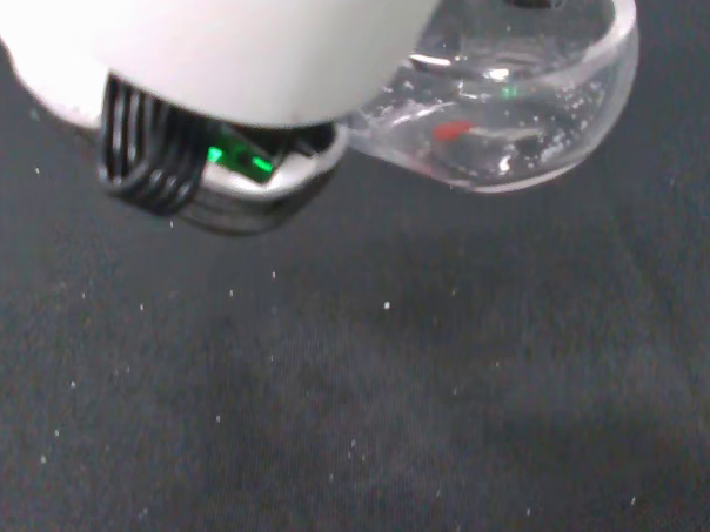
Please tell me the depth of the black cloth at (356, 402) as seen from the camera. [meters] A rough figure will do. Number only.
0.15
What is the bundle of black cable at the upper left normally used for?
It carries power or signals between electronic parts.
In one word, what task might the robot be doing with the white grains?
Transferring
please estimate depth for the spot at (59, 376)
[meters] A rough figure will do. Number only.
0.17
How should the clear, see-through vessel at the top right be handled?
Gently, keeping it level
